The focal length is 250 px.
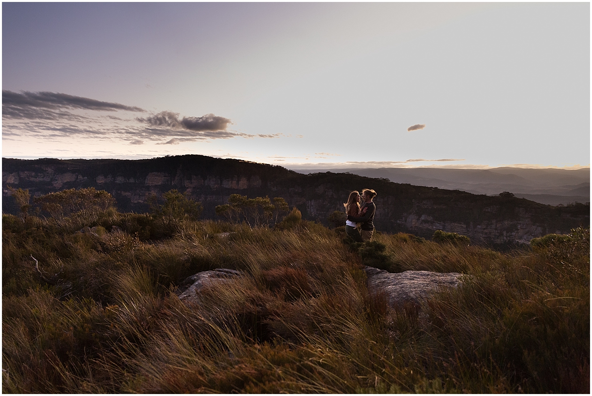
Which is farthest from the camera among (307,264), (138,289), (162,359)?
(307,264)

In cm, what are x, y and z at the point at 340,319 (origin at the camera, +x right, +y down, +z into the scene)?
(39, 107, 225)

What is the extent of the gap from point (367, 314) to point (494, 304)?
3.74 feet

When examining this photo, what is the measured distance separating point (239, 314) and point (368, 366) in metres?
1.39

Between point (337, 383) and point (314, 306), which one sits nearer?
point (337, 383)

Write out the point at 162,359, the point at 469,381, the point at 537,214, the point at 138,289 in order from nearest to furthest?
the point at 469,381 < the point at 162,359 < the point at 138,289 < the point at 537,214

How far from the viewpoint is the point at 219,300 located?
2.81 m

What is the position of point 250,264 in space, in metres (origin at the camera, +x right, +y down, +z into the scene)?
(-0.74, 1.09, 4.15)

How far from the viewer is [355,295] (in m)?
2.67

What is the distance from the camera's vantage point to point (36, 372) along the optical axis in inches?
84.3

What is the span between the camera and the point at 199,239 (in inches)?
245

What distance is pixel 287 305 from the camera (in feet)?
8.44

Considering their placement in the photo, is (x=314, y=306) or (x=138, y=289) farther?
(x=138, y=289)

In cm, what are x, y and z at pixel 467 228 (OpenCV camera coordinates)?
(3769, 676, 5600)

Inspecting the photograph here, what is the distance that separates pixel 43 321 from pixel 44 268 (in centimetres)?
280

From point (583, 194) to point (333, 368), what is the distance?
74568 mm

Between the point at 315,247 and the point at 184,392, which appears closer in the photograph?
the point at 184,392

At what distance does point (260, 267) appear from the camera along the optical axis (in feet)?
13.7

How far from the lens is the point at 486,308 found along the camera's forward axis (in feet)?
7.58

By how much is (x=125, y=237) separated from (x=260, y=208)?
28.9 feet

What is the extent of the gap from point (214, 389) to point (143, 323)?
1375mm

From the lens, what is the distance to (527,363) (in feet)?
5.22

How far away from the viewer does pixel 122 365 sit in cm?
217
